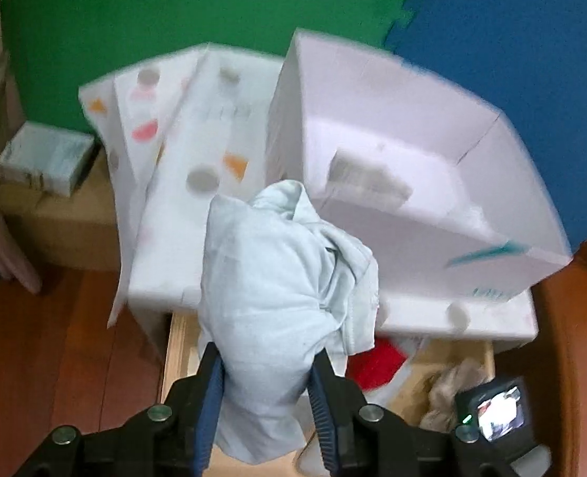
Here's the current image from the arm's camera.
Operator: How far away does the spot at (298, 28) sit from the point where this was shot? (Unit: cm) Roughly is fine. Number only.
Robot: 42
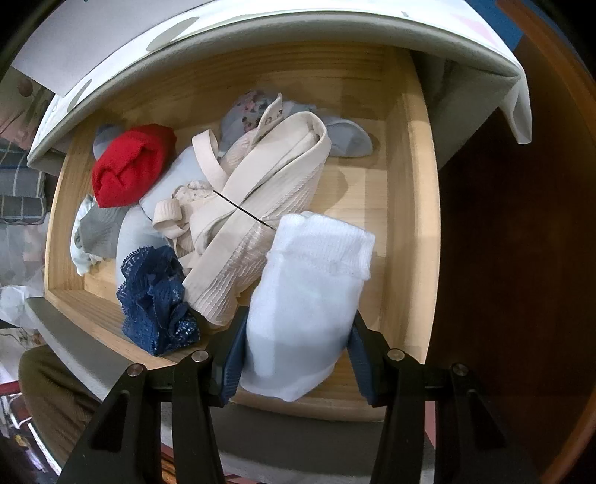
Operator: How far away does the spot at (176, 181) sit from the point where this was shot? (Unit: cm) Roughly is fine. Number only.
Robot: 15
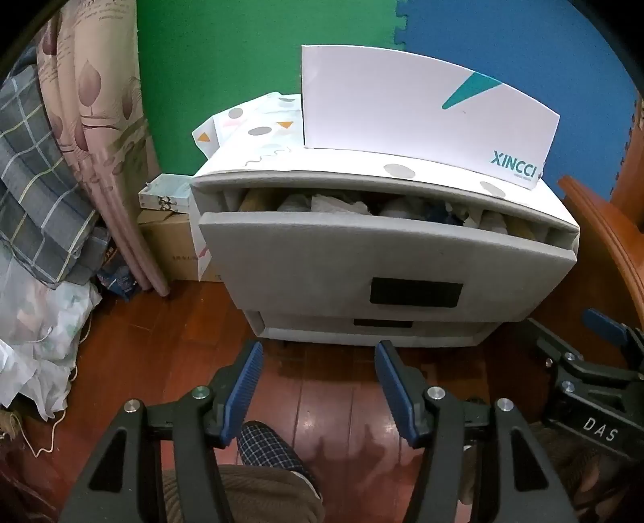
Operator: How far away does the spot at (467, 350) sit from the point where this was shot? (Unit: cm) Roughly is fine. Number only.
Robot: 53
